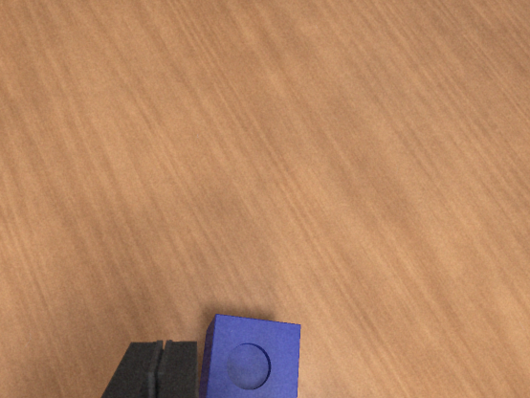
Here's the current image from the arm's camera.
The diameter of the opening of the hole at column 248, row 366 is 21 mm.
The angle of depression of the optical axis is 64°.
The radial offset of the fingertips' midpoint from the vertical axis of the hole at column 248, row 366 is 37 mm.
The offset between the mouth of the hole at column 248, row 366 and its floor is 6 mm.
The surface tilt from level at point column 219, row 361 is 0°.
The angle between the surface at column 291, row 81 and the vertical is 90°.
